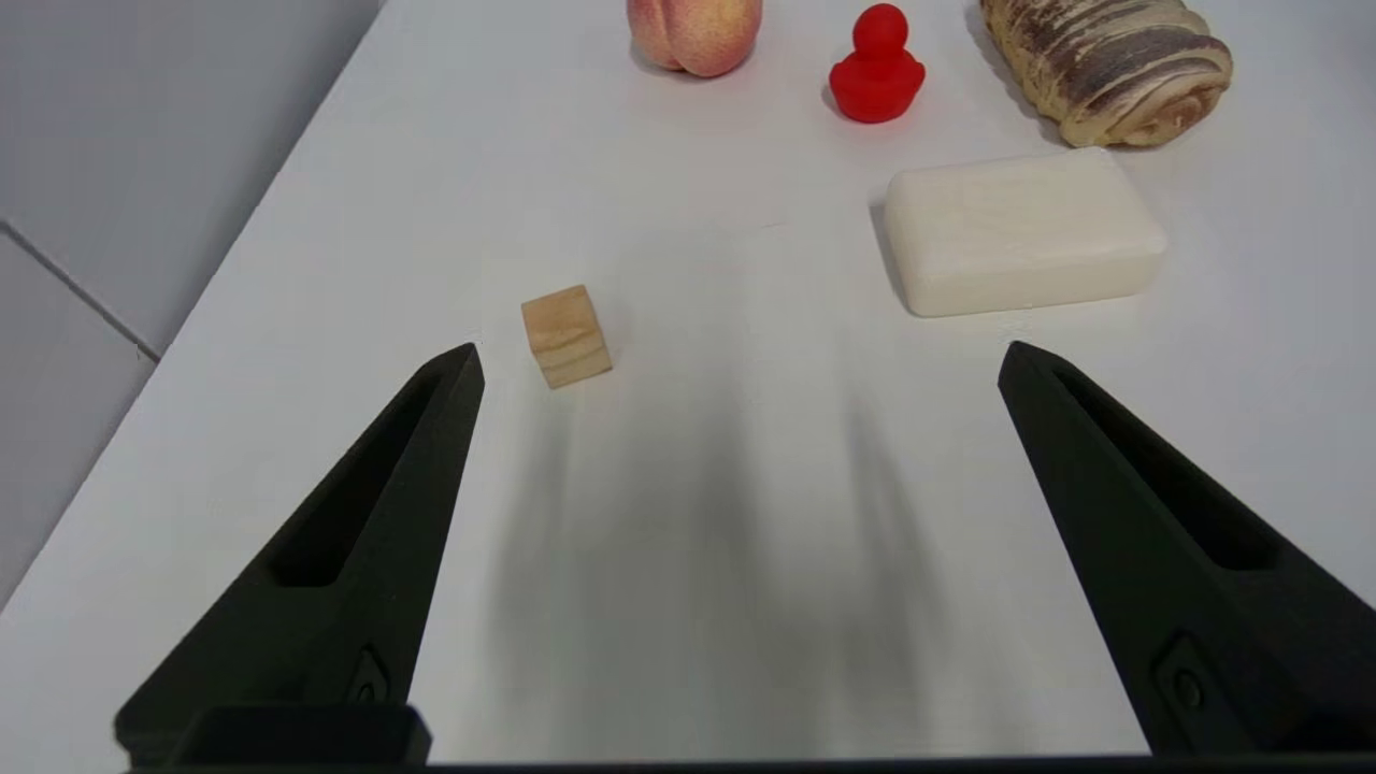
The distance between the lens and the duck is 33 centimetres.
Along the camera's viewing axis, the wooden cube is 24 centimetres out.
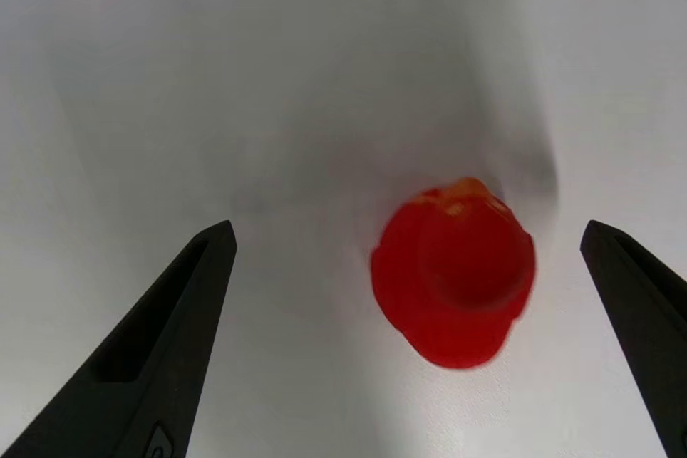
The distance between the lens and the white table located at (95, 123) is 12 centimetres.
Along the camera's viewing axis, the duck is 10 centimetres out.
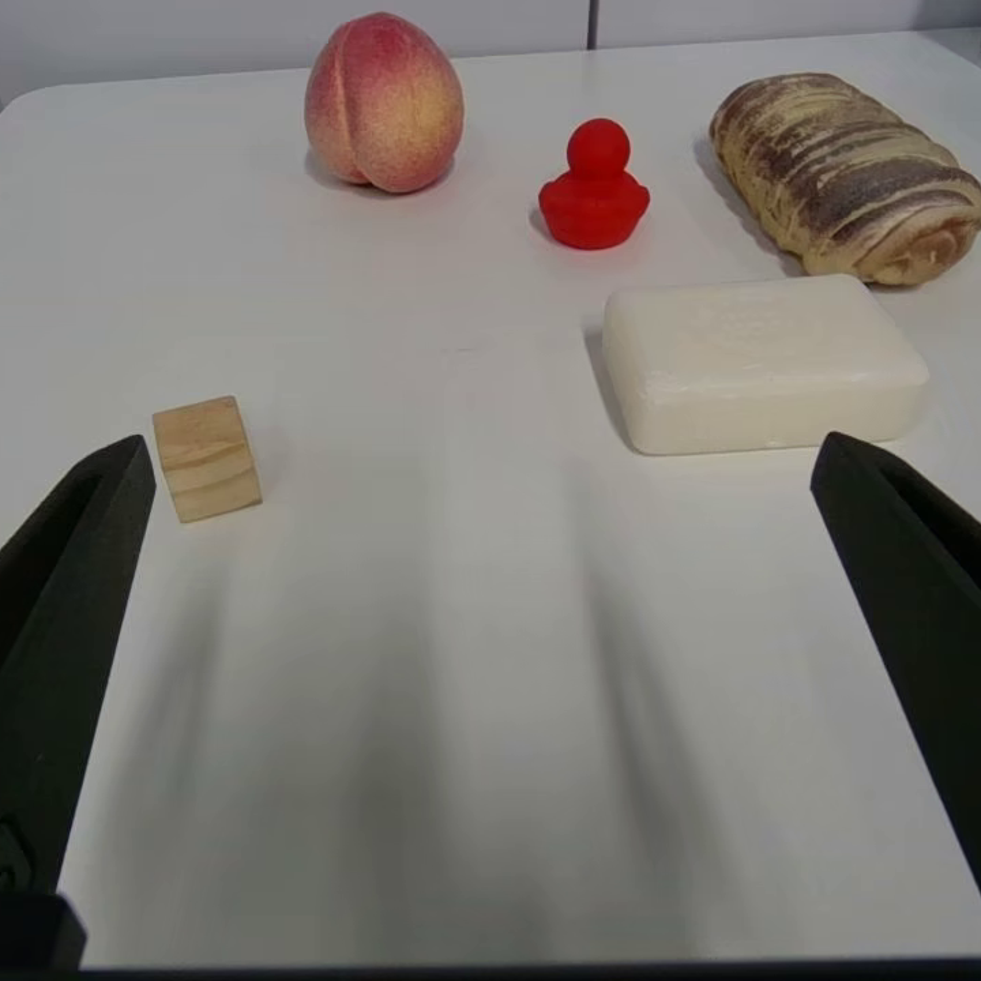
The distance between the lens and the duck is 36 centimetres.
